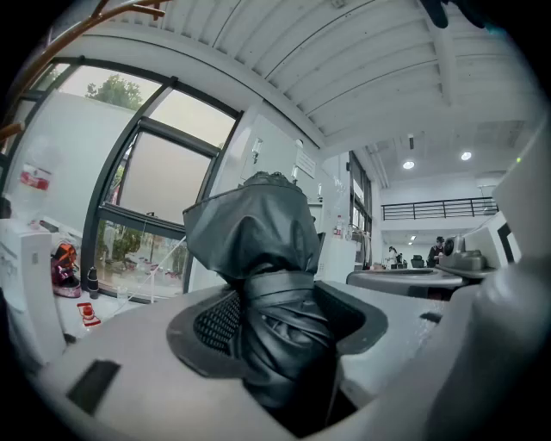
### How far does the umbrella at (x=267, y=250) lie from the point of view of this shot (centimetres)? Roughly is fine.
The umbrella at (x=267, y=250) sits about 7 centimetres away.

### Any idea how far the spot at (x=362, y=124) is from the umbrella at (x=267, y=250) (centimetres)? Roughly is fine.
About 206 centimetres apart.

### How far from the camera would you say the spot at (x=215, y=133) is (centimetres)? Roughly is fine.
120 centimetres, roughly.

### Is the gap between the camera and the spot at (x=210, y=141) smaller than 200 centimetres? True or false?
True.

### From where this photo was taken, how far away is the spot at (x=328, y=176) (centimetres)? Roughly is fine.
Roughly 109 centimetres.

